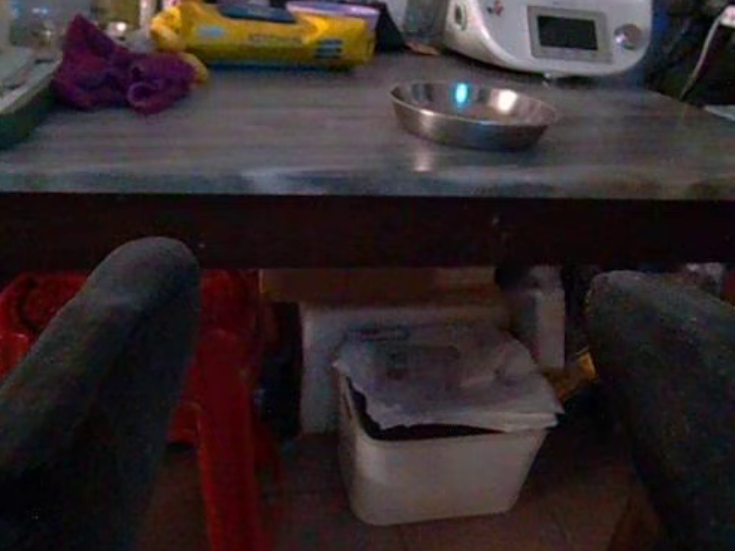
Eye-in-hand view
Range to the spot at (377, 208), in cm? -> 44.4
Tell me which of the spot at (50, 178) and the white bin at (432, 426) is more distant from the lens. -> white bin at (432, 426)
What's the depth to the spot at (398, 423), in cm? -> 89.4
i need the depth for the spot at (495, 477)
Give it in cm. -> 101.9
